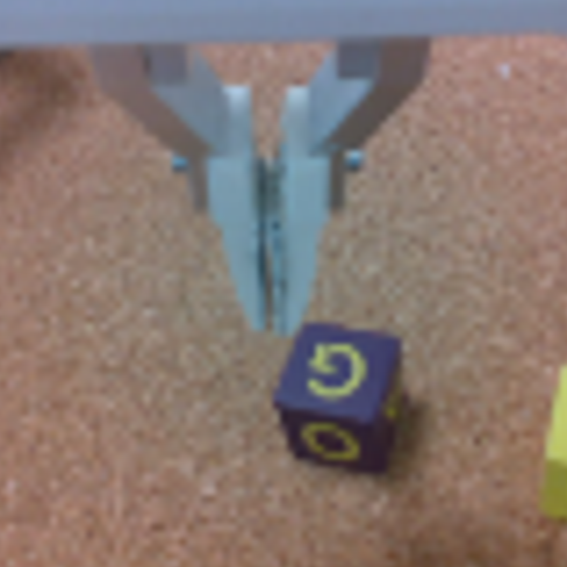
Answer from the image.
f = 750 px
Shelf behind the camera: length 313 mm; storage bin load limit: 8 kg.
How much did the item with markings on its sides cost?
The photo can't tell us that.
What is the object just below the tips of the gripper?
A dark purple cube
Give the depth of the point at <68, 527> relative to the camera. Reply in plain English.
The distance between the lens and the point at <68, 527> is 25.6 cm.
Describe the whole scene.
A grey gripper with its jaws nearly closed reaches down from the top over a speckled brown, cork-like surface. Below its tips sits a dark purple cube with yellow symbols on its faces. Part of a yellow object shows at the right edge.
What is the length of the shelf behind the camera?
313 mm
